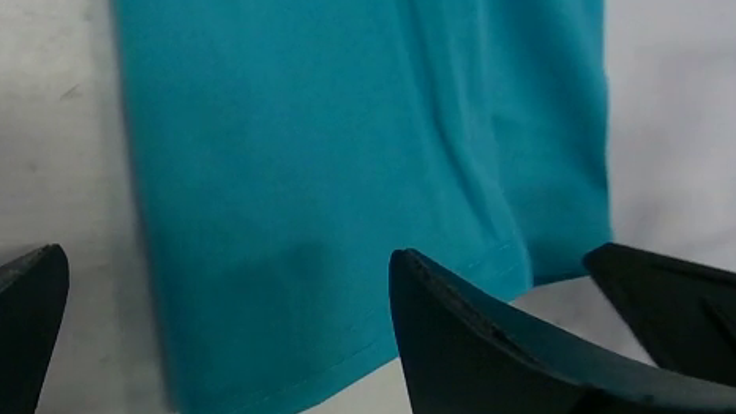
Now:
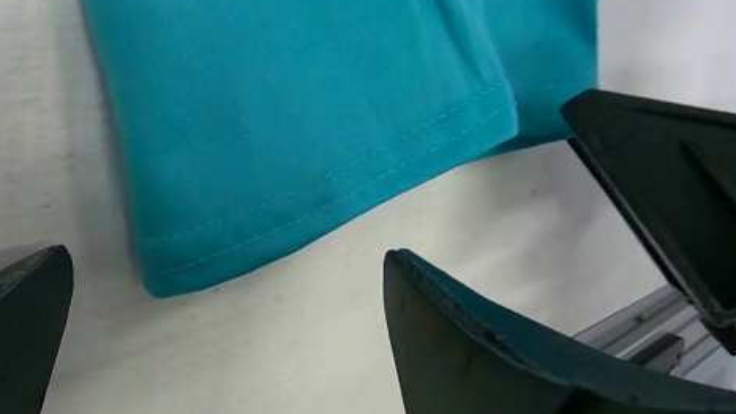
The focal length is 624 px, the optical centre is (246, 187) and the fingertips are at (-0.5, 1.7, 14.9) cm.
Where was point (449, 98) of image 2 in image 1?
[466, 255]
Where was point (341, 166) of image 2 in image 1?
[368, 322]
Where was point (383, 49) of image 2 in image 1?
[403, 210]
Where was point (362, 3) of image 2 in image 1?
[385, 171]
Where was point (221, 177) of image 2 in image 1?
[255, 331]
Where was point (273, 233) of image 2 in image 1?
[303, 384]
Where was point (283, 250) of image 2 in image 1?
[313, 400]
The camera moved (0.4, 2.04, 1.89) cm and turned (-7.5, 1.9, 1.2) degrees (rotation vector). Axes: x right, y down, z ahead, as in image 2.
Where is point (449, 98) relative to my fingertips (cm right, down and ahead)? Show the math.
Match in image 1: (466, 255)
Lens distortion: small
Corrected for the turn = (466, 255) rotated by (7.5, -1.9, -1.2) degrees = (442, 168)
Shift in y = 168 - 98 = 70 px
Pixels from centre = 168 - 187 = -19 px
Depth = (focal length × move down - pixels from centre × move ahead) / shift = (624 × 2.04 - (-19) × 1.89) / 70 = (1272.96 - (-35.91)) / 70 = 1308.87 / 70 = 18.7 cm
Right of the camera = (x - centre x) × depth / focal length = (449 - 246) × 18.7 / 624 = 6.1 cm
Down from the camera = (y - centre y) × depth / focal length = (98 - 187) × 18.7 / 624 = -2.7 cm
From the fingertips = (right, down, depth) - fingertips = (6.1, -2.7, 18.7) - (-0.5, 1.7, 14.9) = (6.6, -4.4, 3.8) cm
Between the fingers? no
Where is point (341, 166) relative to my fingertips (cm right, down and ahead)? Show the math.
Match in image 1: (368, 322)
Lens distortion: small
Corrected for the turn = (368, 322) rotated by (7.5, -1.9, -1.2) degrees = (346, 236)
Shift in y = 236 - 166 = 70 px
Pixels from centre = 236 - 187 = 49 px
Depth = (focal length × move down - pixels from centre × move ahead) / shift = (624 × 2.04 - 49 × 1.89) / 70 = (1272.96 - 92.61) / 70 = 1180.35 / 70 = 16.9 cm
Right of the camera = (x - centre x) × depth / focal length = (341 - 246) × 16.9 / 624 = 2.6 cm
Down from the camera = (y - centre y) × depth / focal length = (166 - 187) × 16.9 / 624 = -0.6 cm
From the fingertips = (right, down, depth) - fingertips = (2.6, -0.6, 16.9) - (-0.5, 1.7, 14.9) = (3.1, -2.3, 2.0) cm
Between the fingers? no
